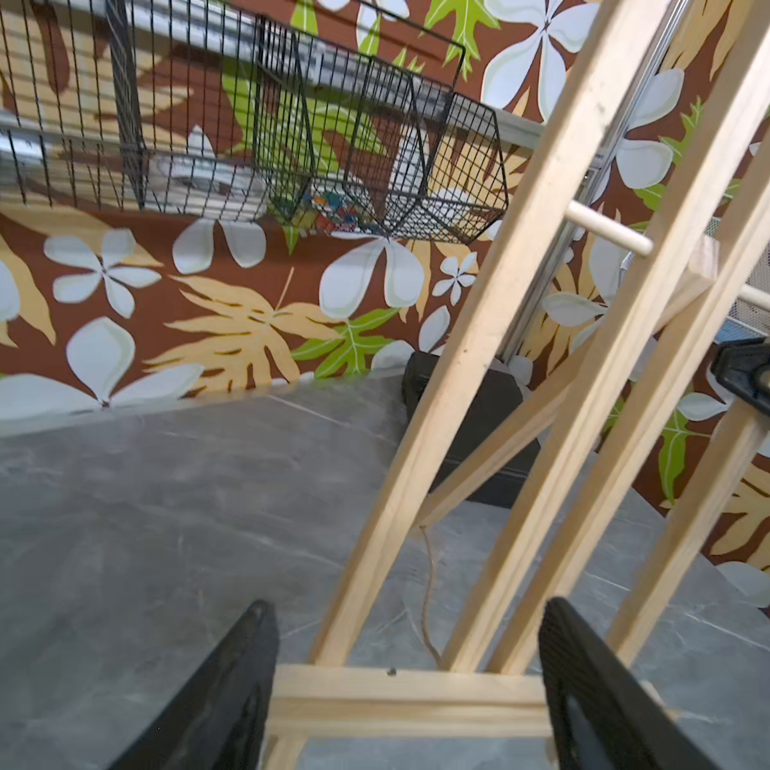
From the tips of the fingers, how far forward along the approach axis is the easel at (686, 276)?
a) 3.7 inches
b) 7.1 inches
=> a)
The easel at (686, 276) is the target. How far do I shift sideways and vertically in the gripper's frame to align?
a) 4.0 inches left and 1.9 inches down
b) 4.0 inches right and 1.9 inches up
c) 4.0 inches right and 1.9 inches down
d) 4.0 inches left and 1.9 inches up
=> b)
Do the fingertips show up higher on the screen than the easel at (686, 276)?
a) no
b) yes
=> a)
